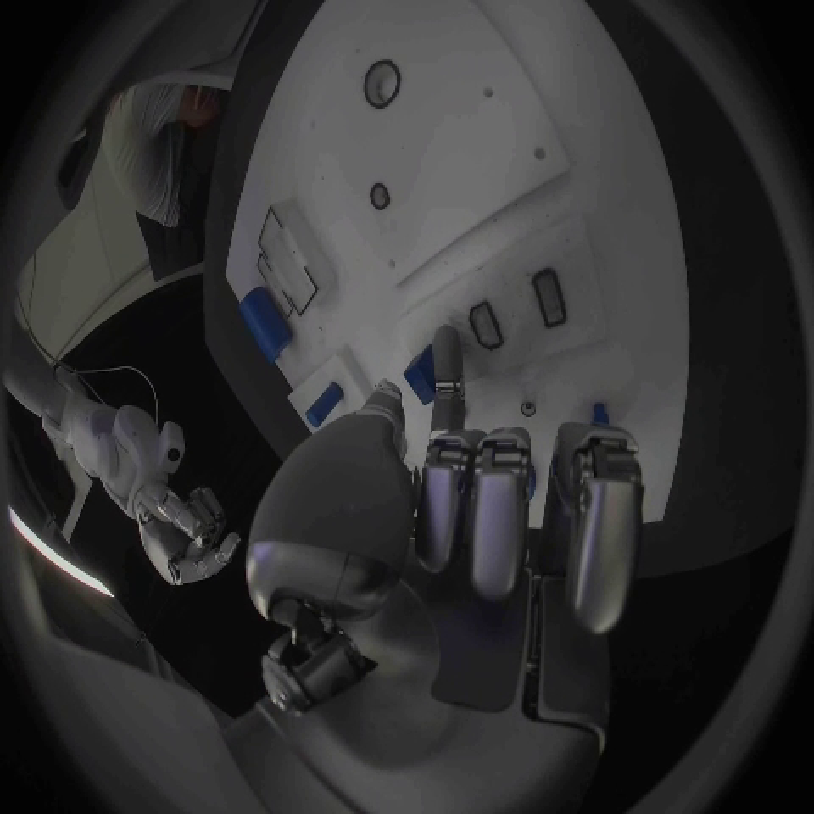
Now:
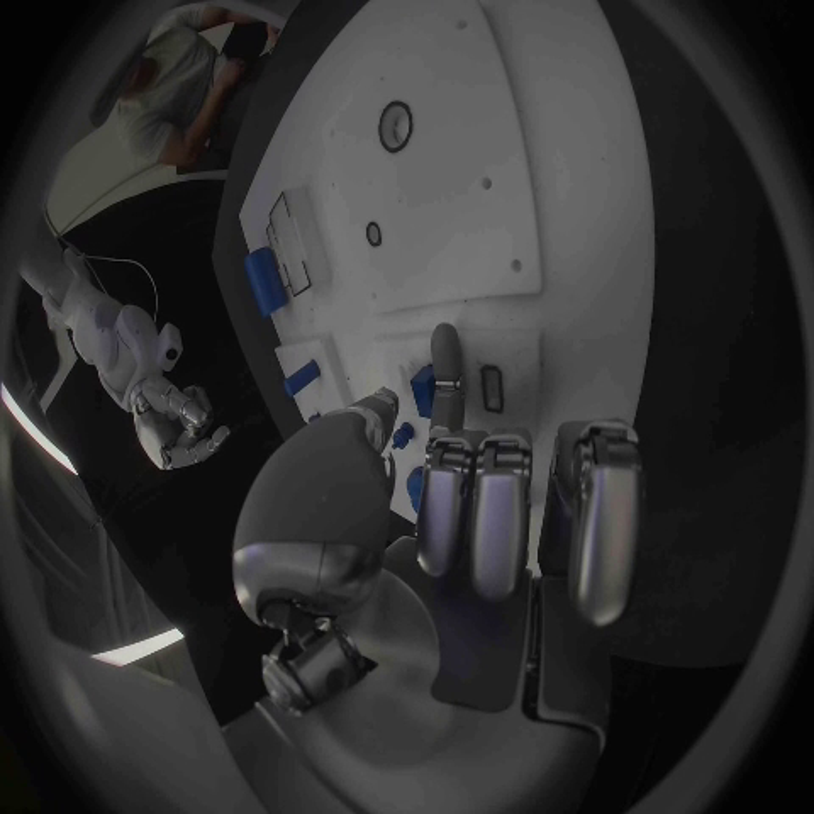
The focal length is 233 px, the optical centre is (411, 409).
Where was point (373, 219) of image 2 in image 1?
[376, 181]
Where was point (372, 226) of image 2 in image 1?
[376, 189]
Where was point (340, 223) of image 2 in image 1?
[336, 212]
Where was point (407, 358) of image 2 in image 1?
[444, 315]
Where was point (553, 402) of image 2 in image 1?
[610, 289]
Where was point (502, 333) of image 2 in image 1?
[544, 231]
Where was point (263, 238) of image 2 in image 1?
[254, 277]
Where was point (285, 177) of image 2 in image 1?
[267, 202]
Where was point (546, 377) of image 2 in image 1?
[597, 263]
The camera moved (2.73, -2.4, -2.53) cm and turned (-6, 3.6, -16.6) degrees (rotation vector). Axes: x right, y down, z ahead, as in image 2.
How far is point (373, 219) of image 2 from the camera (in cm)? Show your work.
Match in image 1: (376, 181)
Lens distortion: too large to triangulate
Depth ≈ 11.7 cm
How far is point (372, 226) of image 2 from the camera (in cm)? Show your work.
Match in image 1: (376, 189)
Lens distortion: too large to triangulate
Depth ≈ 12.0 cm
